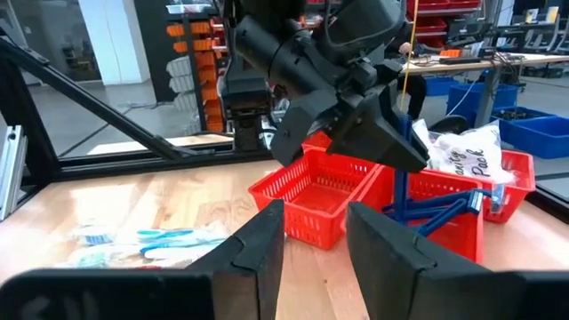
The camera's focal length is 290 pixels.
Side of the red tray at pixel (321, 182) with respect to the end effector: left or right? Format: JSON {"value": "right"}
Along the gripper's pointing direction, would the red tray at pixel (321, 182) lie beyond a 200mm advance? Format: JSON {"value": true}
